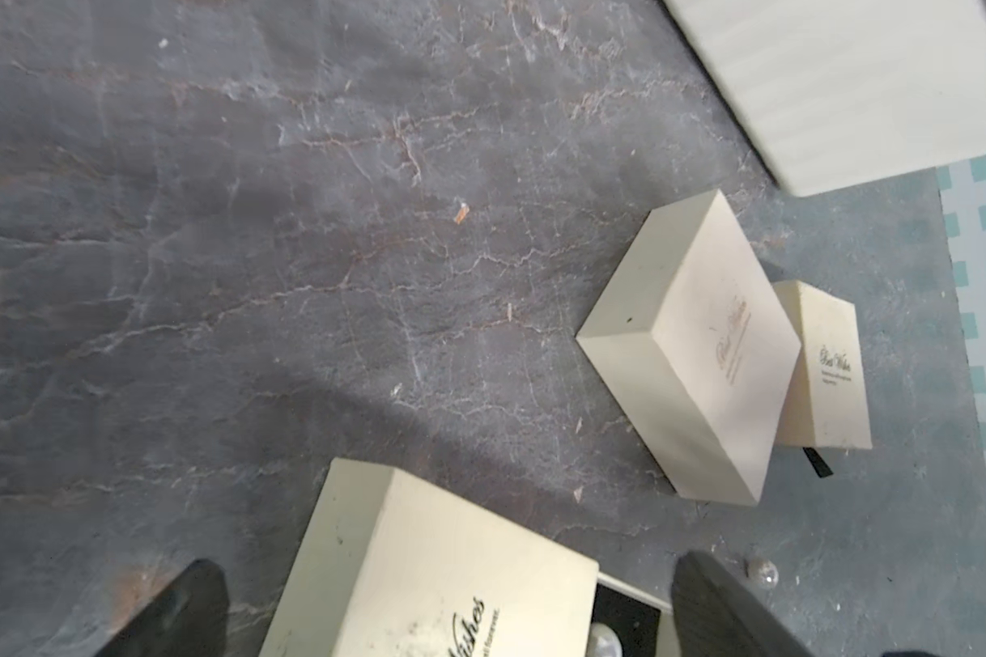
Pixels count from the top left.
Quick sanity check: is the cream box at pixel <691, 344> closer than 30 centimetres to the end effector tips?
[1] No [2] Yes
2
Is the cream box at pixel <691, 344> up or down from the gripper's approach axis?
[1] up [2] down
2
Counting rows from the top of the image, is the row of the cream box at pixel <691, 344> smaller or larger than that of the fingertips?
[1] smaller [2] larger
1
